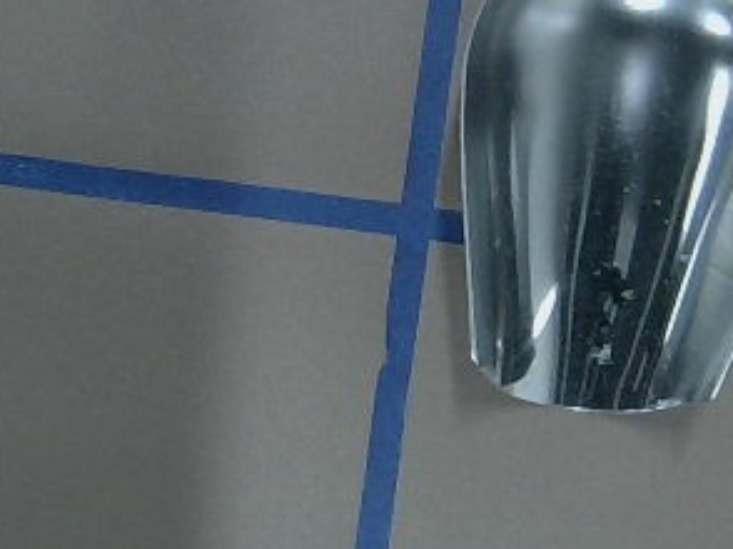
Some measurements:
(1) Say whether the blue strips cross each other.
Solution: Yes, they cross.
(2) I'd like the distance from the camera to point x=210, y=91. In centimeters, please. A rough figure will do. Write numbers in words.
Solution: Thirty-five centimetres.
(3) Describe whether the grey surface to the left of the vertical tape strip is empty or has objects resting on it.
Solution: It is empty apart from the tape stuck to it.
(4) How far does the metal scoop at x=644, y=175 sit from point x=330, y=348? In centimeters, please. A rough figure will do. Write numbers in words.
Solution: Eleven centimetres.
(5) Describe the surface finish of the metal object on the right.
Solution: It is shiny and reflective, with bright highlights and dark streaks.
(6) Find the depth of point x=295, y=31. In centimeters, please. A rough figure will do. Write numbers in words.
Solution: Thirty-five centimetres.
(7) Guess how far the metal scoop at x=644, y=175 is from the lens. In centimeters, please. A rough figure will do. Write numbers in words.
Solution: Thirty-one centimetres.
